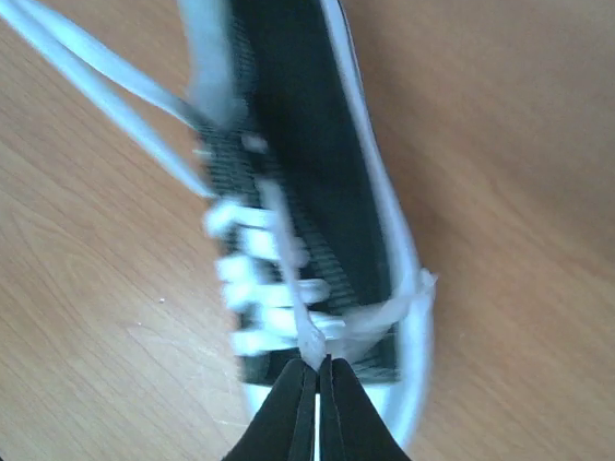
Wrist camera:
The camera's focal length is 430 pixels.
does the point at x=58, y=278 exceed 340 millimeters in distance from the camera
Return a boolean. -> False
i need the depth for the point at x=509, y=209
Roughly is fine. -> About 219 millimeters.
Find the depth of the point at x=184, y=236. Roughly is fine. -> About 254 millimeters.
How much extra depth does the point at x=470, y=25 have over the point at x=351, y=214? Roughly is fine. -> About 61 millimeters.
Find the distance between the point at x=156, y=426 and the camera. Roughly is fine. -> About 256 millimeters.
